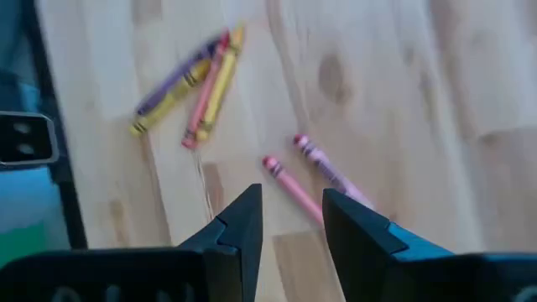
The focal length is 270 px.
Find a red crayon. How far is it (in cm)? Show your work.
Position in the image: (189, 143)
Opposite edges: (188, 147), (226, 31)
Size in pixels = sqrt((226 - 188)^2 + (147 - 31)^2) = 122 px
Real size: about 9.3 cm
Distance from the camera = focal length * real size / size in pixels = 270 * 9.3 / 122 = 20.6 cm
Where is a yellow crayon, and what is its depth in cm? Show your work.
Position in the image: (224, 75)
Opposite edges: (201, 140), (241, 25)
Size in pixels = sqrt((241 - 201)^2 + (140 - 25)^2) = 122 px
Real size: about 9.0 cm
Distance from the camera = focal length * real size / size in pixels = 270 * 9.0 / 122 = 19.9 cm
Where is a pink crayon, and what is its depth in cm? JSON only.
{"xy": [289, 184], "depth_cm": 19.2}
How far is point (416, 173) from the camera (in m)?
0.170
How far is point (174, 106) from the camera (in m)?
0.218
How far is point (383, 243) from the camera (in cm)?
6.4
